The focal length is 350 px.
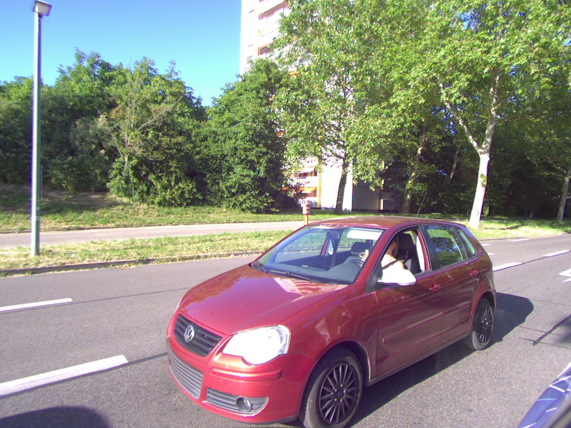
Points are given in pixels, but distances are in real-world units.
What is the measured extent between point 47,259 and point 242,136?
50.8 feet

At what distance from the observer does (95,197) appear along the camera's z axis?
18362 mm

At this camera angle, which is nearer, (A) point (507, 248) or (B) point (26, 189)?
(A) point (507, 248)

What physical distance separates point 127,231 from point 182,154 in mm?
8248

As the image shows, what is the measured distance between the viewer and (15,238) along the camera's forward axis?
11.7 m

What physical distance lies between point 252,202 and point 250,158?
2.79 m

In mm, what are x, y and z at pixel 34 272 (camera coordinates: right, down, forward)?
(-5760, 1288, 7968)

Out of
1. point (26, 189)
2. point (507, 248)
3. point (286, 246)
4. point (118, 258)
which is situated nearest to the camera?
point (286, 246)

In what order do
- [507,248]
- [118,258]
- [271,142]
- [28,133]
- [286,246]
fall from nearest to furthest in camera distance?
1. [286,246]
2. [118,258]
3. [507,248]
4. [28,133]
5. [271,142]

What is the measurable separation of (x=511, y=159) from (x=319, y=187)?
26724 mm

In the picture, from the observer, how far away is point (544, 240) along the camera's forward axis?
61.0 feet

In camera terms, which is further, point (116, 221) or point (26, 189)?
point (26, 189)

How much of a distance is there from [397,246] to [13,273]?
831cm

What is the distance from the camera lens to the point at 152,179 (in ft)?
62.8

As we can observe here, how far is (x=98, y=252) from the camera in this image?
9.53 metres

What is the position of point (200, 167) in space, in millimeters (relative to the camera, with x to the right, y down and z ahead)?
(-5304, -2765, 21833)

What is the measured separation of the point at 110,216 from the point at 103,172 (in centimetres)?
397

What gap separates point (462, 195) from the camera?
129 ft

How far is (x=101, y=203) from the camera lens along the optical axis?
17.8 metres

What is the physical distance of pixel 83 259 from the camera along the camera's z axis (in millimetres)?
8812

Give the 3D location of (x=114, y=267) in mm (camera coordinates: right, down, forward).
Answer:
(-4321, 1305, 8857)

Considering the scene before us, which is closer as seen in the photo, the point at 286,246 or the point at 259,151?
the point at 286,246

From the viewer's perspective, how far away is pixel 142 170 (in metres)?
19.5
